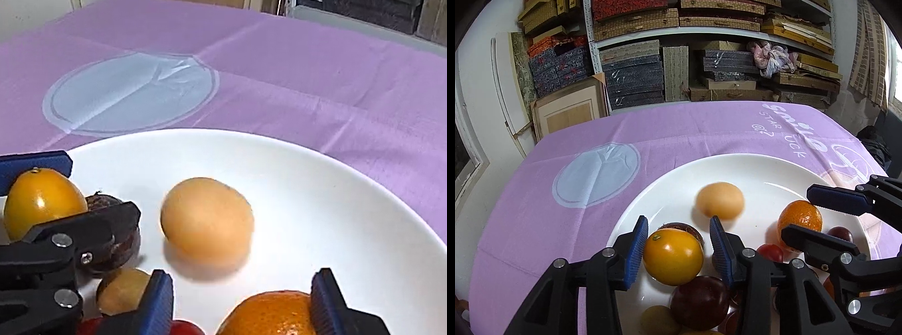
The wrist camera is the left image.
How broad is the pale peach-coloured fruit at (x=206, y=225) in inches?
1.7
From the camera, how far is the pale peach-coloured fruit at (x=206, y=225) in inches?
7.0
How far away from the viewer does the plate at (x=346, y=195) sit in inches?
7.9
